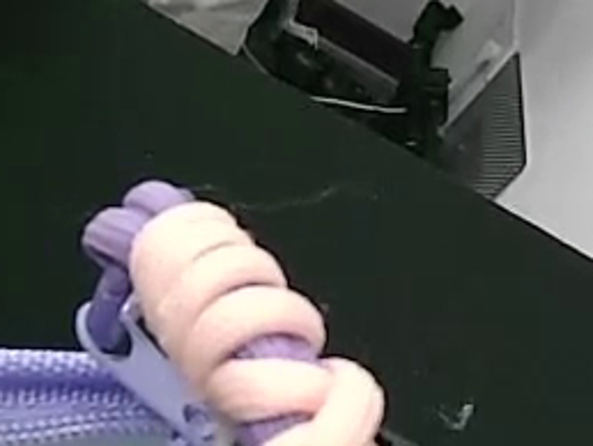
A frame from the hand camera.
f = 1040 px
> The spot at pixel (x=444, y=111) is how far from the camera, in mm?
About 1754 millimetres
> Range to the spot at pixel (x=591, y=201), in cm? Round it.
About 122 centimetres
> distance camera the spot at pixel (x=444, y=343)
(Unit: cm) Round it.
About 51 centimetres
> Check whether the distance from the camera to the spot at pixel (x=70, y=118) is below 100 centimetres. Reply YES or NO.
YES
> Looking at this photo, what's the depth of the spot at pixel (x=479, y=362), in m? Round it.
About 0.52 metres
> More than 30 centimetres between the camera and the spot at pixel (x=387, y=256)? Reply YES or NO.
YES
